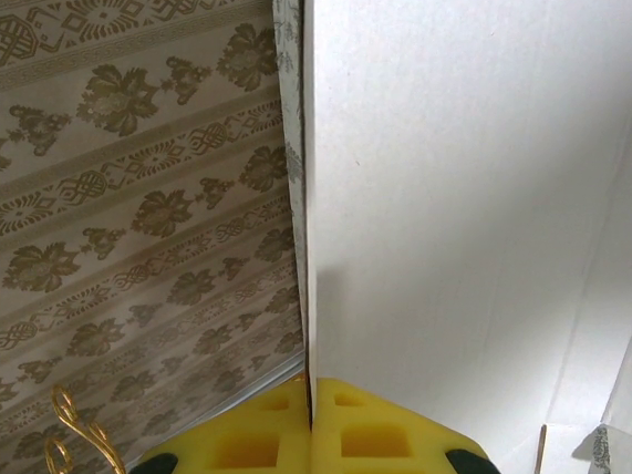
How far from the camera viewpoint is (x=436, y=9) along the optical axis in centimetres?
8.5

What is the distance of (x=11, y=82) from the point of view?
0.329 metres

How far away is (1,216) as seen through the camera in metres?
0.383

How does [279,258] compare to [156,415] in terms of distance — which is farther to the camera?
[156,415]

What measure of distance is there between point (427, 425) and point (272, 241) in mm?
570

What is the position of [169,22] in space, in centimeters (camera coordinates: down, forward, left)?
(-18.7, 37.3, 12.8)

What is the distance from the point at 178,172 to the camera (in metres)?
0.468

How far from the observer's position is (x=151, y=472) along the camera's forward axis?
0.061m

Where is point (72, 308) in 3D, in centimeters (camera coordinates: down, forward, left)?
(8.3, 49.0, 28.3)

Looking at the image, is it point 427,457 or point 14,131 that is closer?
point 427,457

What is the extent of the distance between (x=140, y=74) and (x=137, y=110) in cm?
3.4

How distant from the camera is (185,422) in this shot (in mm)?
793

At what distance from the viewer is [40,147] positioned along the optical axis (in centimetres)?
36.8

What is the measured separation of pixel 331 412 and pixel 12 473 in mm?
736

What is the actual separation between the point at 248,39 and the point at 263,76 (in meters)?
0.045

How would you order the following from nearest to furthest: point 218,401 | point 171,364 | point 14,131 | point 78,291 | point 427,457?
point 427,457 → point 14,131 → point 78,291 → point 171,364 → point 218,401

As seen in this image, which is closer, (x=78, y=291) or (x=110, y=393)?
(x=78, y=291)

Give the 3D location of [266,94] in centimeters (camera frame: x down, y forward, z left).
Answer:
(-15.6, 47.5, 5.5)

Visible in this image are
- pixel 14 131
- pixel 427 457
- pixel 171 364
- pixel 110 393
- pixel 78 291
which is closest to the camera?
pixel 427 457

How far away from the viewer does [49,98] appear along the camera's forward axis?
350 mm

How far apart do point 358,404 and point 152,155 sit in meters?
0.415

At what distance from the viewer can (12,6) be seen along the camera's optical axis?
0.303 metres

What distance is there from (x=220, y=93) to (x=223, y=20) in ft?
0.231
